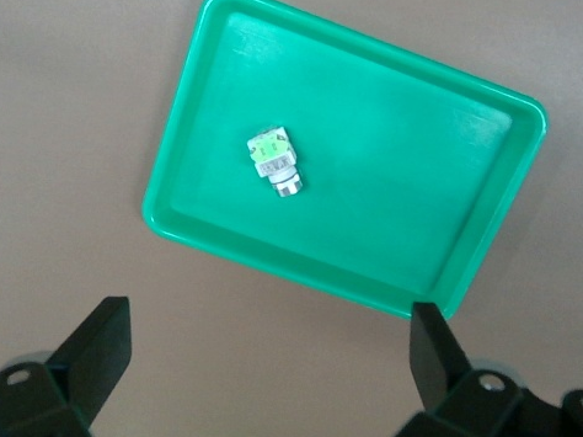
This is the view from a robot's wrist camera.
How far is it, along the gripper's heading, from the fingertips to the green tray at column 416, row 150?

31.5 centimeters

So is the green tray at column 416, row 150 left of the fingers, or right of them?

right

